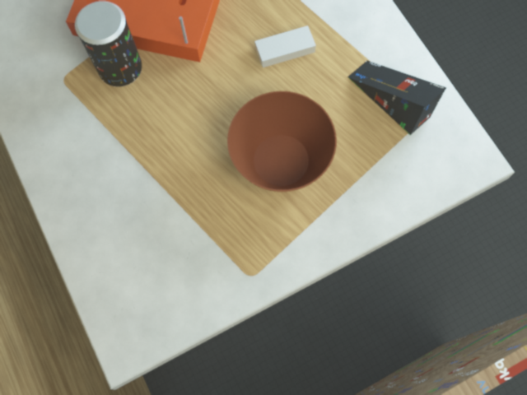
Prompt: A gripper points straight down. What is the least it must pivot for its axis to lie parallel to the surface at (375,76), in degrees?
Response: 55 deg.

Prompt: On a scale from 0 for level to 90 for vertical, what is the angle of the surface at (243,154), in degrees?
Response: 64 deg.

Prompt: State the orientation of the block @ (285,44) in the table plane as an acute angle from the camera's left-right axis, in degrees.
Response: 18 deg.

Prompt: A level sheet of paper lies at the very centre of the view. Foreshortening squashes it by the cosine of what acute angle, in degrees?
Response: 19 deg.

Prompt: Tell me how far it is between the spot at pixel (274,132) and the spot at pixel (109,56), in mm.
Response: 248 mm.

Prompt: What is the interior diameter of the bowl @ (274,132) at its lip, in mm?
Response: 138 mm.

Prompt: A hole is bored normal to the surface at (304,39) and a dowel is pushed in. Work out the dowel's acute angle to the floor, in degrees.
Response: 90 deg.

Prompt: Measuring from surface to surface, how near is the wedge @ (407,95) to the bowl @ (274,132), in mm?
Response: 99 mm.

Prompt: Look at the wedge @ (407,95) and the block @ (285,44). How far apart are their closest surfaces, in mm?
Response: 62 mm.

